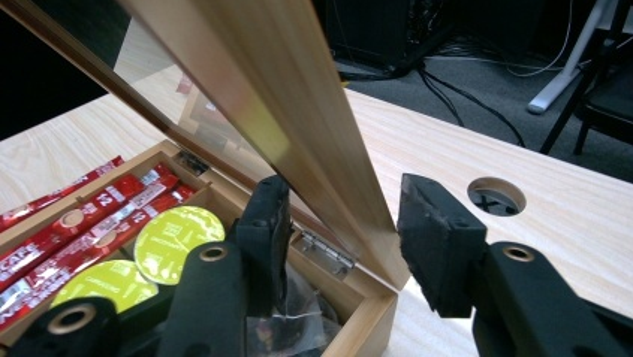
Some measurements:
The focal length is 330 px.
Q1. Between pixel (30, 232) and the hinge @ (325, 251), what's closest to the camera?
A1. the hinge @ (325, 251)

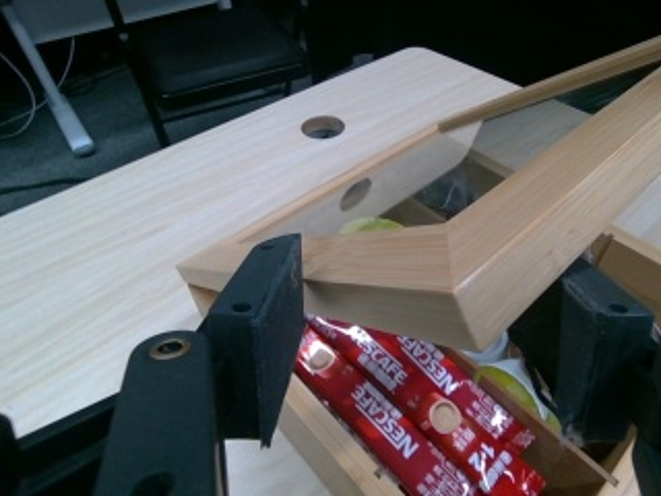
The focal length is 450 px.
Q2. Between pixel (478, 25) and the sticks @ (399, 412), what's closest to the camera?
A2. the sticks @ (399, 412)

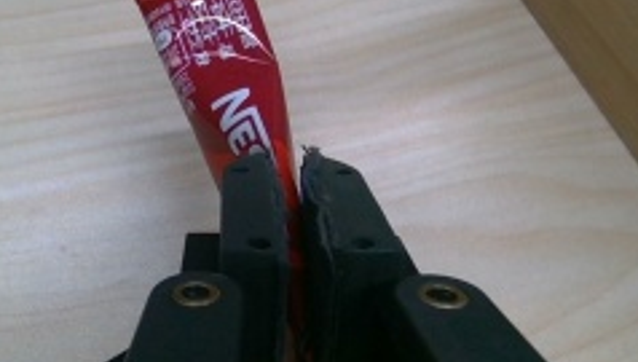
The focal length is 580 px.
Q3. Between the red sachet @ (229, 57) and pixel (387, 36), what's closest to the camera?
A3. the red sachet @ (229, 57)

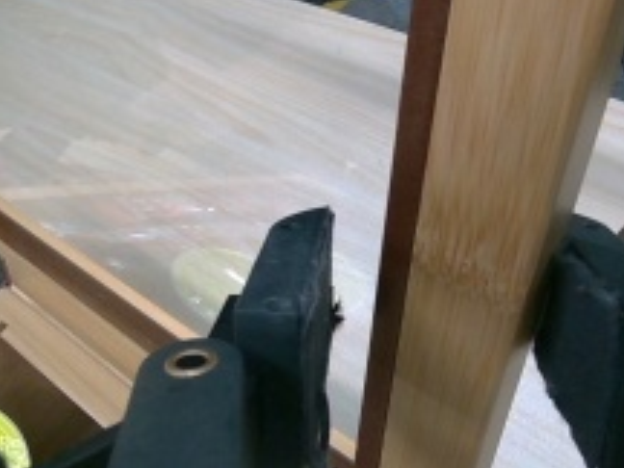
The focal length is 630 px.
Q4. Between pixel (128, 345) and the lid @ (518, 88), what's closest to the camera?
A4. the lid @ (518, 88)

